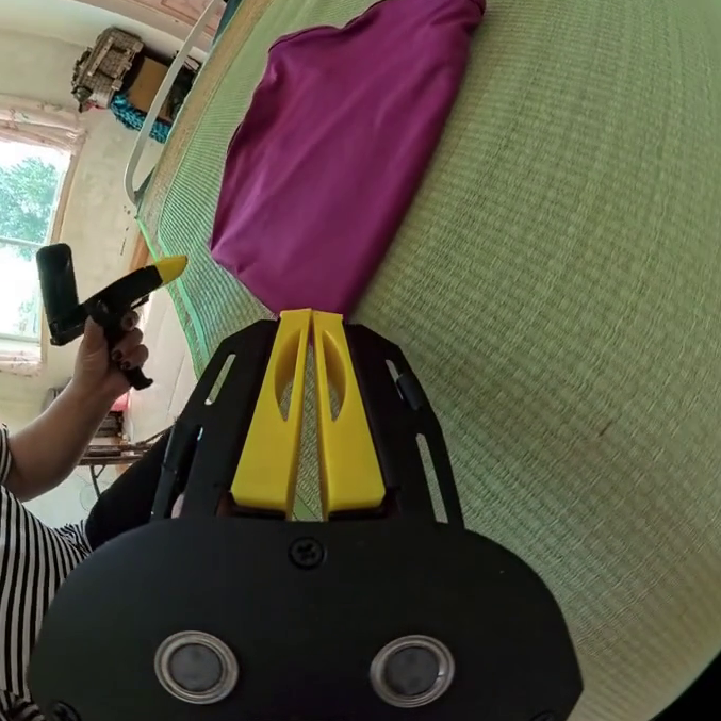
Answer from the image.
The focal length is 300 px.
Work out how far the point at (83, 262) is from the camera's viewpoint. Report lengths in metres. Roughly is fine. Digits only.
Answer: 2.08
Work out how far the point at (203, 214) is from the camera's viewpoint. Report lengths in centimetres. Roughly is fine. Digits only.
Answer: 40
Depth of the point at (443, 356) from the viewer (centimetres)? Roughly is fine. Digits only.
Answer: 18
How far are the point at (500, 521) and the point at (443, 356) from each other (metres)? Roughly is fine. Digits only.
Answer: 0.11
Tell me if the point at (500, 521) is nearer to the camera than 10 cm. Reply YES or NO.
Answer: NO
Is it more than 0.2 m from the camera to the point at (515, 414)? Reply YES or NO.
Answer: NO
